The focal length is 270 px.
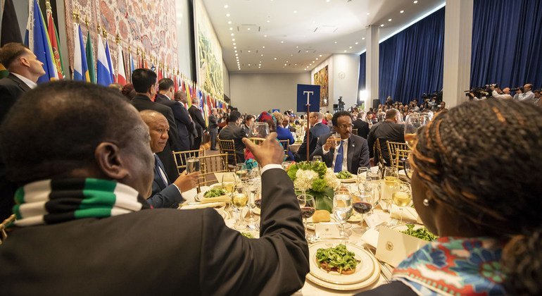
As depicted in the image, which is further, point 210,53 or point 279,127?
point 210,53

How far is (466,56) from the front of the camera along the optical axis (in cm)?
796

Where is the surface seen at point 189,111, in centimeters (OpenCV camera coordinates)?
(-193, -86, 648)

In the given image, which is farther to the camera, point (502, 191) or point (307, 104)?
point (307, 104)

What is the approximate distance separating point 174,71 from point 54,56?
13.8ft

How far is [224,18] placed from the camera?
12.1m

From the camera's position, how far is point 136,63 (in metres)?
4.64

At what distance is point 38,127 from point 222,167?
3382 mm

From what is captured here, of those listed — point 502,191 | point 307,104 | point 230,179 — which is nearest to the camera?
point 502,191

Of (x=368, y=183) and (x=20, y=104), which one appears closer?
(x=20, y=104)

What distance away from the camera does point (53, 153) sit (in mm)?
611

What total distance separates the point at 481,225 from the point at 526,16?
13.0 m

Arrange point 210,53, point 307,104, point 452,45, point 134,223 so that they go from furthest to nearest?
point 210,53 > point 452,45 > point 307,104 > point 134,223

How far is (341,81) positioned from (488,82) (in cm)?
978

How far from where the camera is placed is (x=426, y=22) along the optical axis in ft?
43.3

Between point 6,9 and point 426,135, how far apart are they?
3.07 m

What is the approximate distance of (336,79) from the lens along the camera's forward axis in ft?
64.2

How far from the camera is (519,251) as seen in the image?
44cm

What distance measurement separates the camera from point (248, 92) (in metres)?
26.6

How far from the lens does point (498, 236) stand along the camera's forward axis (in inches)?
20.1

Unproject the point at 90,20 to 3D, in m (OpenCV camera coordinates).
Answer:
(-2.21, -1.56, 3.34)

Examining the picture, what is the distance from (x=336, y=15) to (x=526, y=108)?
12785mm

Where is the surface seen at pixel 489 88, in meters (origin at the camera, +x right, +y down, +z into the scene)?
(6.60, -1.80, 8.24)
